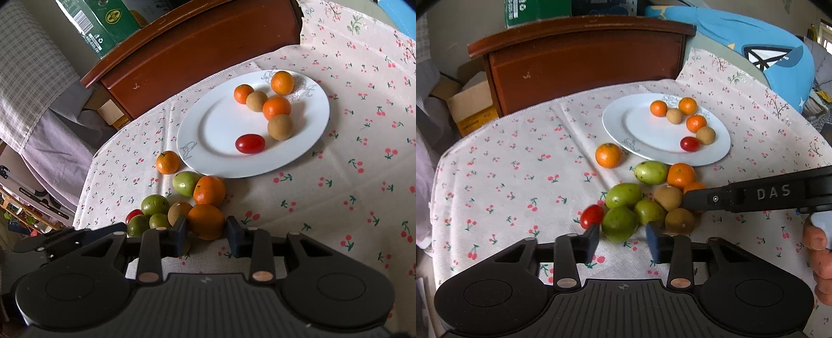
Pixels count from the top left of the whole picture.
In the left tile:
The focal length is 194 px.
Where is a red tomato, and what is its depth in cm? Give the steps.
Pixel: (250, 143)
Edges: (250, 133), (250, 154)
Size in pixels = 154 - 133 = 21 px
Physical size ≈ 2.1 cm
Distance from the camera = focal length × physical size / size in pixels = 194 × 2.1 / 21 = 19.4 cm
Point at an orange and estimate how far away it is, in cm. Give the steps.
Pixel: (207, 221)
Edges: (200, 238), (211, 205)
Size in pixels = √((211 - 200)² + (238 - 205)²) = 35 px
Physical size ≈ 2.6 cm
Distance from the camera = focal length × physical size / size in pixels = 194 × 2.6 / 35 = 14.4 cm
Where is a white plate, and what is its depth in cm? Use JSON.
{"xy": [197, 135], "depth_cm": 25.8}
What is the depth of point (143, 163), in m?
0.305
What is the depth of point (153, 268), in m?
0.062
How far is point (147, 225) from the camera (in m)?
0.192
